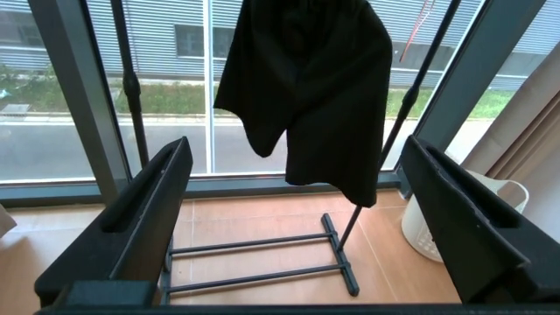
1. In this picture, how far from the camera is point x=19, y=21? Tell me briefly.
From where the picture was taken, point x=19, y=21 is about 30.8 inches away.
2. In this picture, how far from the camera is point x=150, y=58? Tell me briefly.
From where the picture was taken, point x=150, y=58 is about 35.9 inches away.
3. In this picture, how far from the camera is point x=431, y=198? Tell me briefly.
From where the picture was taken, point x=431, y=198 is about 6.9 inches away.
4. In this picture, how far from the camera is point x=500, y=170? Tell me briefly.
From where the picture was taken, point x=500, y=170 is about 53.5 inches away.
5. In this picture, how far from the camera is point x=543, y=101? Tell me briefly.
From where the picture was taken, point x=543, y=101 is about 44.7 inches away.
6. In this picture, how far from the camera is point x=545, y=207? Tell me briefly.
From where the picture was taken, point x=545, y=207 is about 54.9 inches away.
